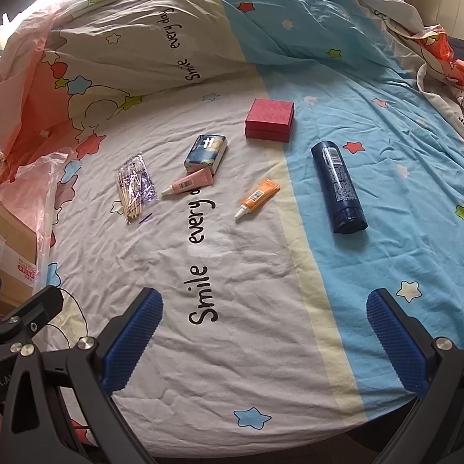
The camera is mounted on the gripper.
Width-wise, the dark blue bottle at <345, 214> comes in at 3.9 centimetres.
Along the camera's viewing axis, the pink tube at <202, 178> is 32.8 centimetres out.
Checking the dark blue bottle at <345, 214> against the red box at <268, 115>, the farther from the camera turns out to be the red box.
